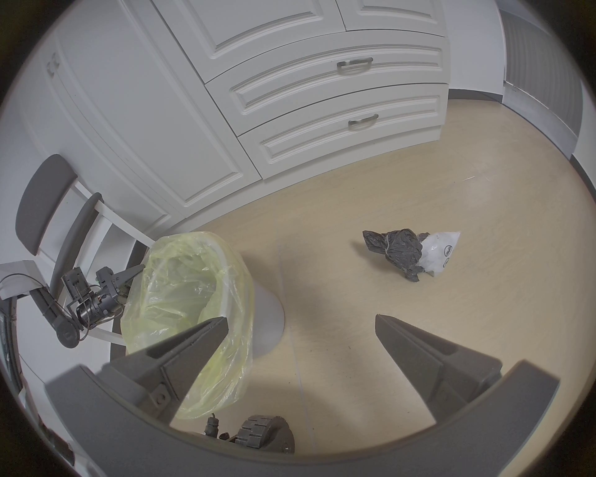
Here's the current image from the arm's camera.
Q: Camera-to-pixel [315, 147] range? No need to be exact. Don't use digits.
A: Fifty centimetres
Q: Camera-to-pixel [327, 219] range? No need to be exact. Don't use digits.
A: Forty-eight centimetres
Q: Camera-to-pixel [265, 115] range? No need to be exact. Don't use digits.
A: Thirty-nine centimetres
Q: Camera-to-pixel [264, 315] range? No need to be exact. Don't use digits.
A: Twenty-eight centimetres
